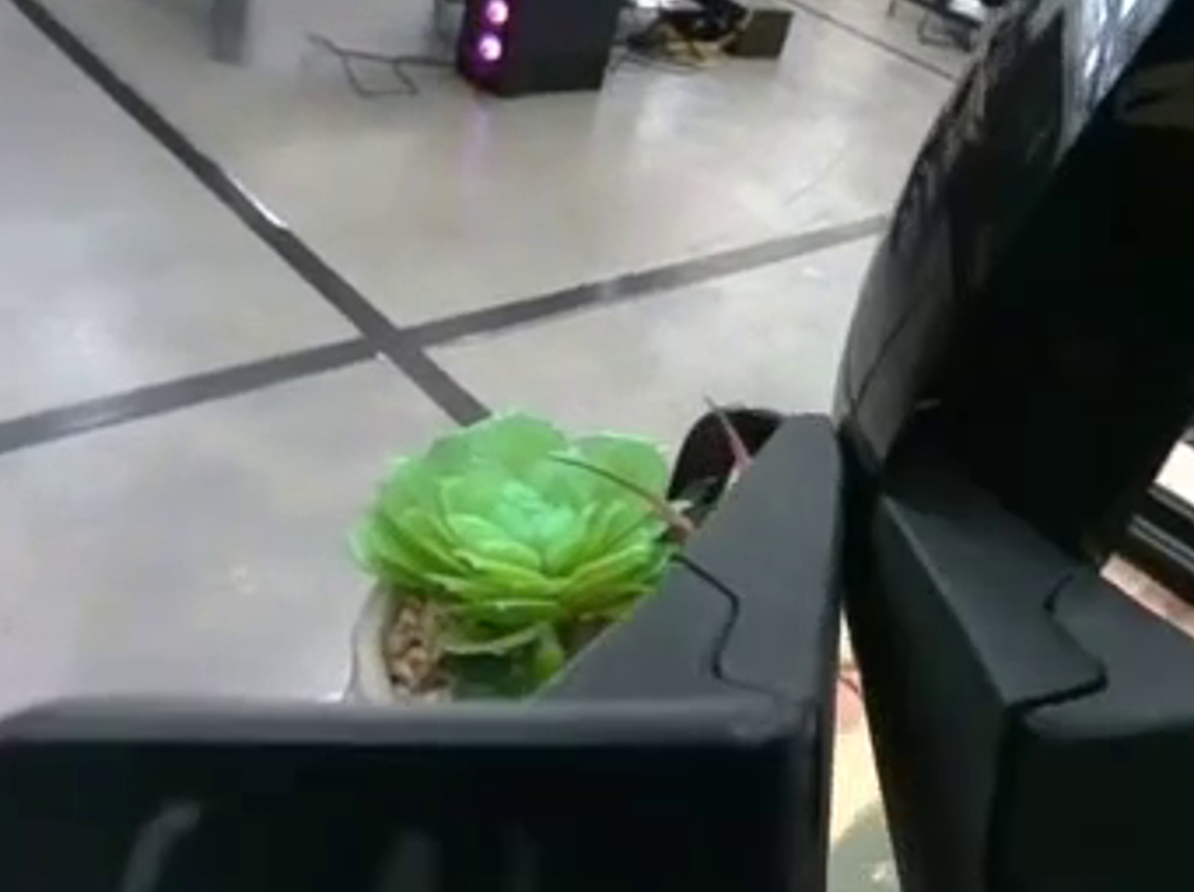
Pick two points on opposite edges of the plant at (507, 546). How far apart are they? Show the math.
Real size ≈ 8.7 cm
Opposite edges: (421, 607), (653, 444)
Size in the image = √((653 − 421)² + (607 − 444)²) = 284 px
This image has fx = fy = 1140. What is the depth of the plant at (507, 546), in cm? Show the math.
Distance from the camera = focal length × real size ÷ size in the image = 1140 × 8.7 ÷ 284 = 34.9 cm
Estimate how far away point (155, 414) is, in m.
1.820
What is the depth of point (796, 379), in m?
2.532
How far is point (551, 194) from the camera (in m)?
3.015
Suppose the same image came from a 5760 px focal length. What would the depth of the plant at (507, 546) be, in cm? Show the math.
Distance from the camera = focal length × real size ÷ size in the image = 5760 × 8.7 ÷ 284 = 176.5 cm
